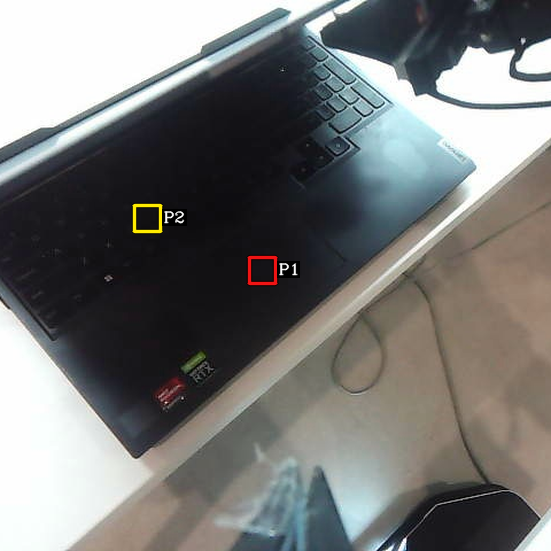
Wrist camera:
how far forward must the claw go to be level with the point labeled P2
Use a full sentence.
Measured along the approach axis, the fingertips are short of the point labeled P2 by 30.3 cm.
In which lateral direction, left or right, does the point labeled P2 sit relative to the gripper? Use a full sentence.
Aligning the TCP with the point labeled P2 requires a shift to the left.
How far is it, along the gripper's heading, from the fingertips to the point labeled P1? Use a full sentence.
Counting only the direction the gripper points, the point labeled P1 is ahead of the jaw tips by 27.8 cm.
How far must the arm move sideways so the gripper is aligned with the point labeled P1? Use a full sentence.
The horizontal offset in the image from the tool tip to the point labeled P1 is 6.1 cm to the left.
